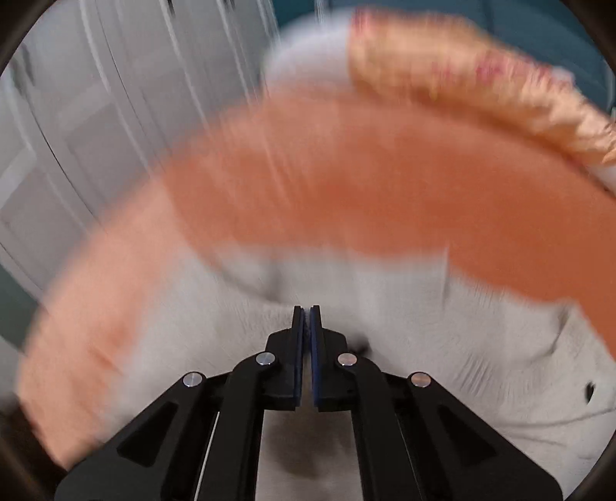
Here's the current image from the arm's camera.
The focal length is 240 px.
Tell me if pixel (164, 370) is nearer to the camera than 4 inches. No.
Tell me the distance between the camera and pixel (159, 124). 30.8 inches.
Find the depth of pixel (179, 159). 16.2 inches.
distance from camera to pixel (137, 293)? 8.1 inches.
Along the viewing direction, how far away is pixel (205, 89)? 35.6 inches.
